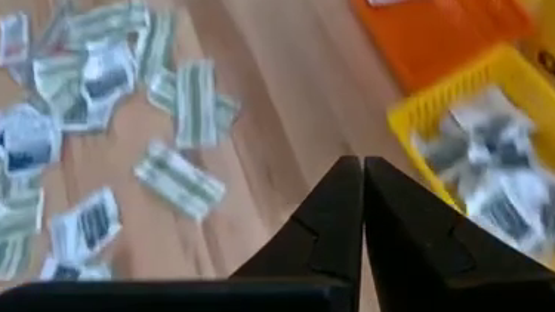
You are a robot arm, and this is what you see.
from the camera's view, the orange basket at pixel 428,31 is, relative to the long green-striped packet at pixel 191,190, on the right.
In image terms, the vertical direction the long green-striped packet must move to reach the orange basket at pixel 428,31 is up.
